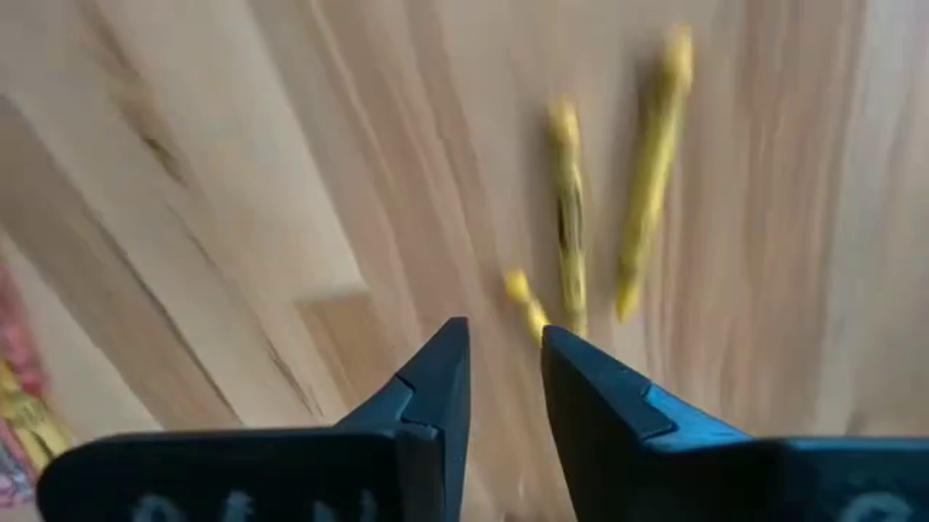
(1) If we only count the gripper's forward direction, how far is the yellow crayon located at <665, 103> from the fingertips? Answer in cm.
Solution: Counting only the direction the gripper points, the yellow crayon located at <665, 103> is ahead of the jaw tips by 5.2 centimetres.
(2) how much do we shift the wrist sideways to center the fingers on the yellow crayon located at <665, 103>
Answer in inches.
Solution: To line the gripper up with the yellow crayon located at <665, 103>, it needs to move 1.9 inches to the right.
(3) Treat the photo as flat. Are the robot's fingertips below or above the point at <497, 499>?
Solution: The robot's fingertips appear above the point at <497, 499> in the photo.
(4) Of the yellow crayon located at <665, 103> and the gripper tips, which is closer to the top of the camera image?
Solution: The yellow crayon located at <665, 103> is nearer the top of the camera image than the gripper tips.
